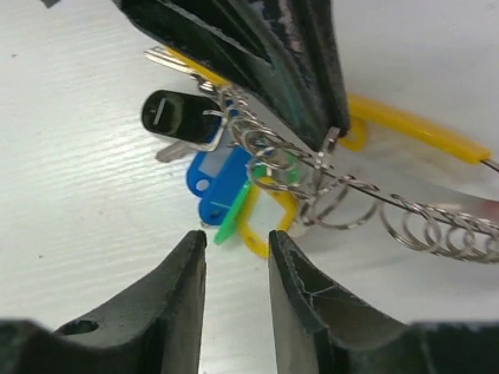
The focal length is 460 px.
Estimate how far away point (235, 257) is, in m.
0.22
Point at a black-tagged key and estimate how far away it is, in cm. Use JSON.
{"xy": [170, 113], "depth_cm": 22.5}
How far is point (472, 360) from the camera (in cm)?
3.3
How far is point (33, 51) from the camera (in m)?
0.25
